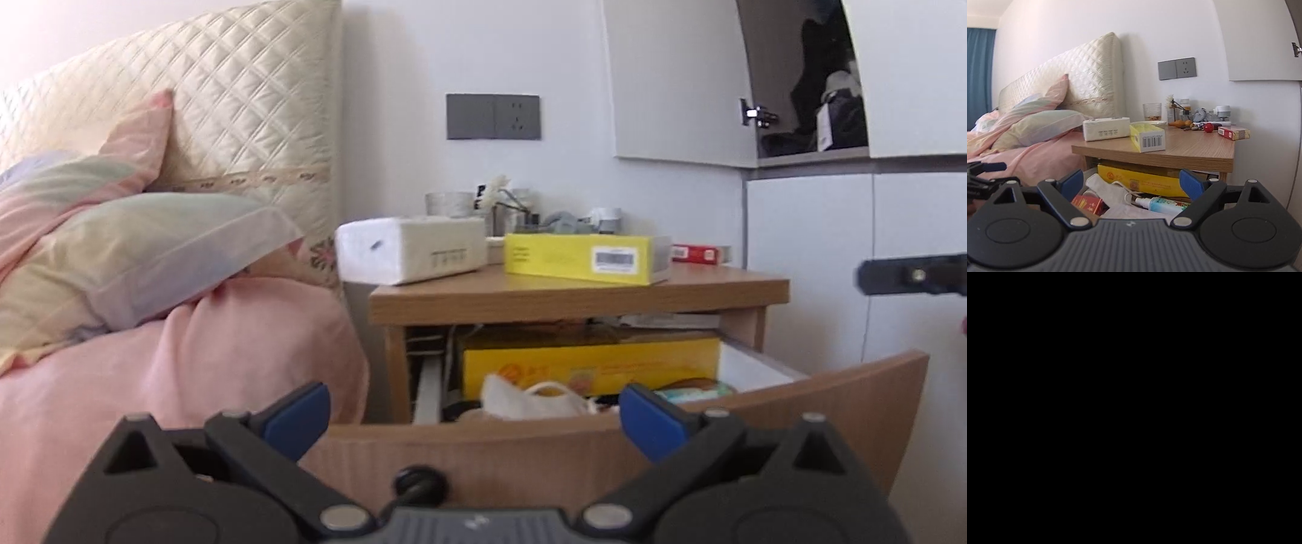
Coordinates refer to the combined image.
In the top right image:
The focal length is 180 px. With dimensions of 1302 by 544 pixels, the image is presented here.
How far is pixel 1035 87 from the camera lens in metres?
1.07

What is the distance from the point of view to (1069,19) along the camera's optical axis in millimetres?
973

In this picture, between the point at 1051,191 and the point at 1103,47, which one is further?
the point at 1103,47

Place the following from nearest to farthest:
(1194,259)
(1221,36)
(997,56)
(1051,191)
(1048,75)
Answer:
(1194,259), (1051,191), (1221,36), (1048,75), (997,56)

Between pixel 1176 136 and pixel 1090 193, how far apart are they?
0.850ft

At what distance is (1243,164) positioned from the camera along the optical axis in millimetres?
627

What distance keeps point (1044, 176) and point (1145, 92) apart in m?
0.57

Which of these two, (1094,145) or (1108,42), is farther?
(1108,42)

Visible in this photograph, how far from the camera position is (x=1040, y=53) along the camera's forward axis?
3.933ft

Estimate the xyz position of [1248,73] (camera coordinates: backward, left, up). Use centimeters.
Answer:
(-53.6, -43.5, 23.5)

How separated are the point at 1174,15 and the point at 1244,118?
0.54m

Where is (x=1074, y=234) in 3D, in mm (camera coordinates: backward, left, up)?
(-49, 19, -32)

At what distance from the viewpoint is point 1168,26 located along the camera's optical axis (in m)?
0.68

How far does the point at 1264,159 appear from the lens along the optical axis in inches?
22.56

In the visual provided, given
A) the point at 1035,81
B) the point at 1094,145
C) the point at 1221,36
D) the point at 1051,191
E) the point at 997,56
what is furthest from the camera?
the point at 997,56

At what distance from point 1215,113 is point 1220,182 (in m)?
0.58

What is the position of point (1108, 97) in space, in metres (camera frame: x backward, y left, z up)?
(-0.769, 0.115, 0.173)

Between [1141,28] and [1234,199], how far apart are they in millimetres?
870

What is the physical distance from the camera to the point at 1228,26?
1.733 ft

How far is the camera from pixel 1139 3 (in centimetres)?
71.3

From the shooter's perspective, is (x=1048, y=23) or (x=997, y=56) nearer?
(x=1048, y=23)

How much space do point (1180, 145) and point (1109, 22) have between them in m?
0.83

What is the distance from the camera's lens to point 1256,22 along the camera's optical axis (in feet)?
1.49
